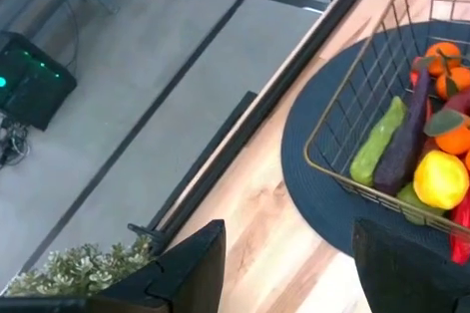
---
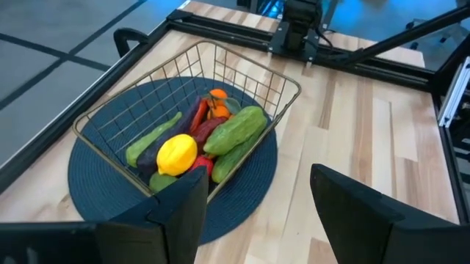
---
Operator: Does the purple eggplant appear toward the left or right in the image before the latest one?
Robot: right
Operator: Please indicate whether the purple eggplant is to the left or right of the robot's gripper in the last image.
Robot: left
